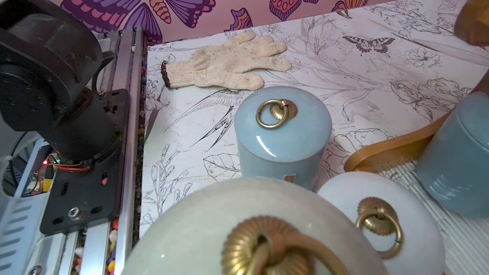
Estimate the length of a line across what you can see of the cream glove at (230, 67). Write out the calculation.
Actual size: about 20.5 cm
Edges: (177, 87), (286, 47)
Apparent size = sqrt((286 - 177)^2 + (87 - 47)^2) = 116 px
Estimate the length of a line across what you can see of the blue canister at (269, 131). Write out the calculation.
Actual size: about 7.4 cm
Edges: (234, 125), (327, 143)
Apparent size = sqrt((327 - 234)^2 + (143 - 125)^2) = 95 px
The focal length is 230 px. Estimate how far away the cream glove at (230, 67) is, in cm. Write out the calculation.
Distance = focal length * actual size / apparent size = 230 * 20.5 / 116 = 40.6 cm
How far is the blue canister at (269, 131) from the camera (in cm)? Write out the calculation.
Distance = focal length * actual size / apparent size = 230 * 7.4 / 95 = 17.9 cm
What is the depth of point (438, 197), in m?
0.214
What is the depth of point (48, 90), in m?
0.188
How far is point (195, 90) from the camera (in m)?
0.361
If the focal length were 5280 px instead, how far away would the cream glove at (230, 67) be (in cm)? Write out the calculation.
Distance = focal length * actual size / apparent size = 5280 * 20.5 / 116 = 933.1 cm
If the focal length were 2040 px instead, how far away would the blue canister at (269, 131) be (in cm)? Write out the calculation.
Distance = focal length * actual size / apparent size = 2040 * 7.4 / 95 = 158.9 cm
